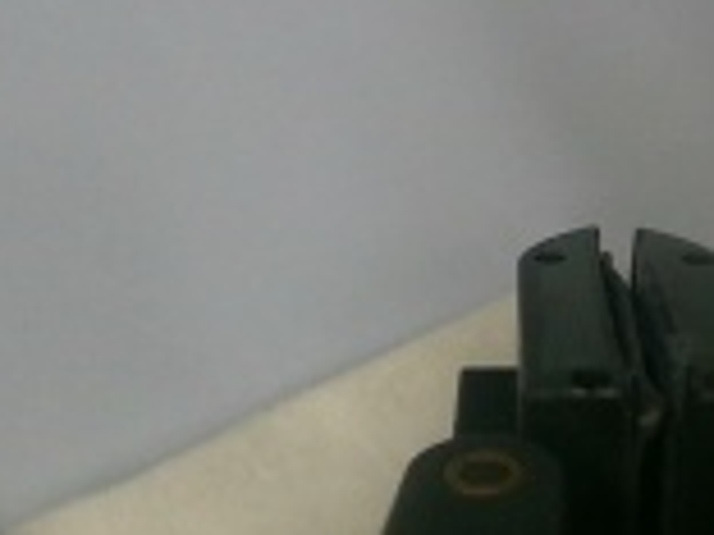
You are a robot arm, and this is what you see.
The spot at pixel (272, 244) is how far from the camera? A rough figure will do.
about 0.13 meters
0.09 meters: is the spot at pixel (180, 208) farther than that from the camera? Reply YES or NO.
YES
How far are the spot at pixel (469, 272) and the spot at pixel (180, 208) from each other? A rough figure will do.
about 0.04 meters
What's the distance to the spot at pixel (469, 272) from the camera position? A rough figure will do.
about 0.12 meters
